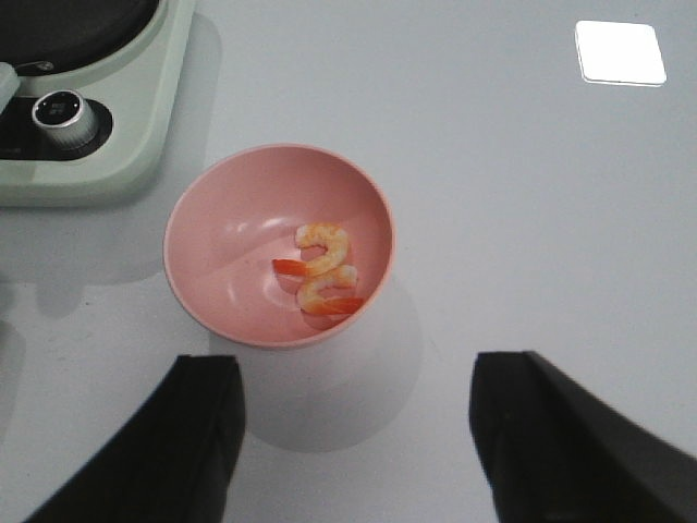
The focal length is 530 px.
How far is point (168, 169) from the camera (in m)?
0.41
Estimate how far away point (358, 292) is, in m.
0.34
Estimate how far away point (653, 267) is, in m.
0.37
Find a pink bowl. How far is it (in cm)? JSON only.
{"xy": [235, 218], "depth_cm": 36.0}
